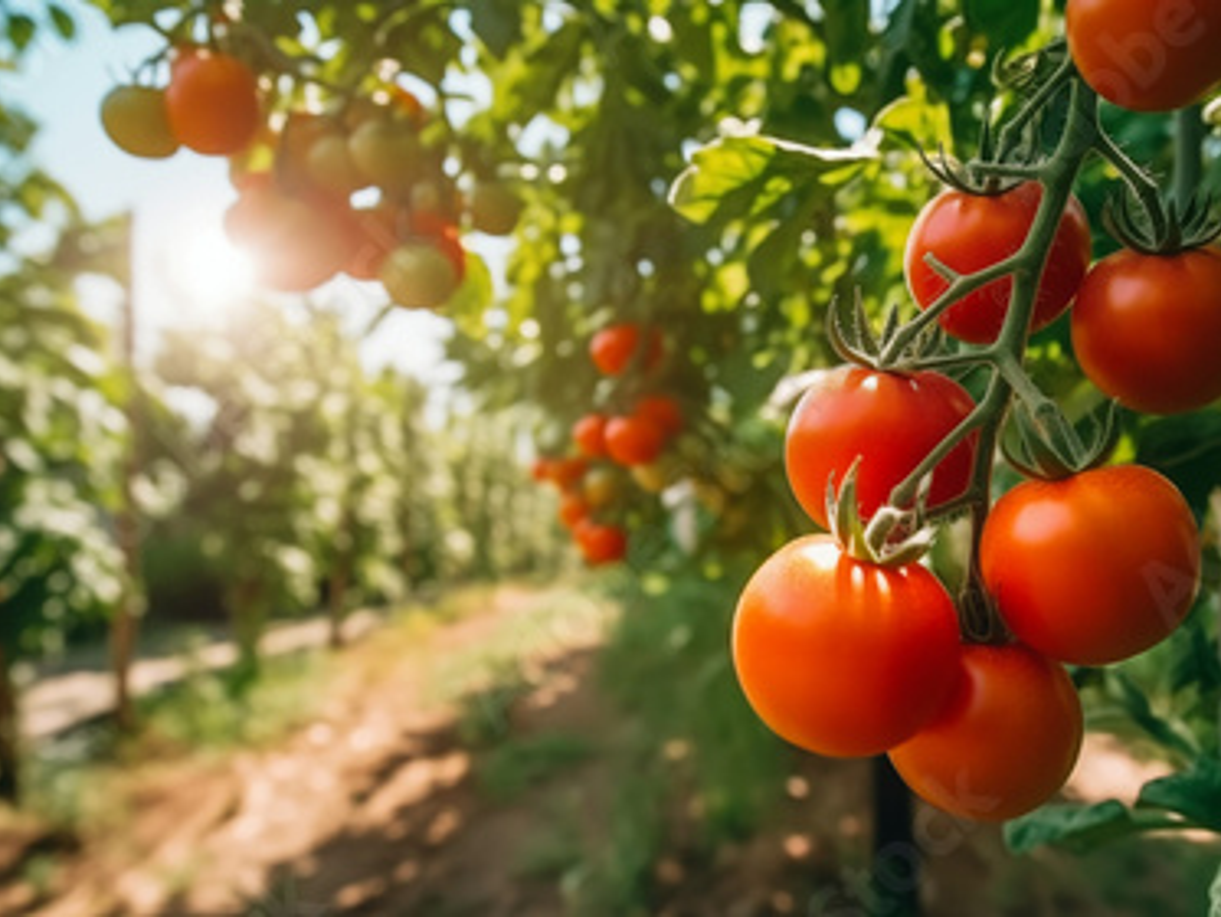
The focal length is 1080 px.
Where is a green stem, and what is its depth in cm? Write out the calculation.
Position in the image: (1019, 296)
Edges: (908, 505), (1091, 93)
Apparent size = √((1091 - 908)² + (505 - 93)²) = 451 px
Real size ≈ 12.8 cm
Distance = focal length · real size / apparent size = 1080 · 12.8 / 451 = 30.7 cm
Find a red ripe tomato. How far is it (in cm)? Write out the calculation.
Position in the image: (846, 650)
Edges: (738, 607), (950, 689)
Apparent size = √((950 - 738)² + (689 - 607)²) = 227 px
Real size ≈ 6.0 cm
Distance = focal length · real size / apparent size = 1080 · 6.0 / 227 = 28.5 cm
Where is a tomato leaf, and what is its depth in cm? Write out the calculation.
Position in the image: (757, 175)
Edges: (672, 191), (875, 152)
Apparent size = √((875 - 672)² + (191 - 152)²) = 207 px
Real size ≈ 8.0 cm
Distance = focal length · real size / apparent size = 1080 · 8.0 / 207 = 41.7 cm
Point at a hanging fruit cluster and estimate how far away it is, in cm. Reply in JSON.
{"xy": [944, 443], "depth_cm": 28.6}
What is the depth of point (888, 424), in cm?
30.2
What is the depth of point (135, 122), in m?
0.55
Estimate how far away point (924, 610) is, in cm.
28.4
